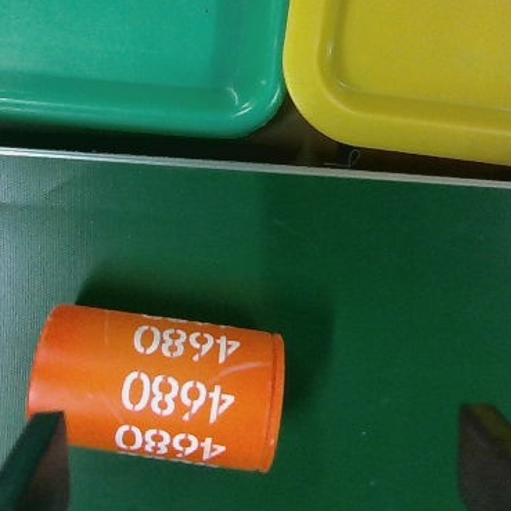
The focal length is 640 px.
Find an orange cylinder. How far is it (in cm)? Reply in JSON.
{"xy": [150, 387], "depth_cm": 20.1}
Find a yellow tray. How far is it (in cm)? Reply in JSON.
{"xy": [471, 15], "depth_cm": 28.8}
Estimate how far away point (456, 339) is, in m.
0.24
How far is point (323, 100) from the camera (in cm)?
26.6
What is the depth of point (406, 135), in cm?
26.7
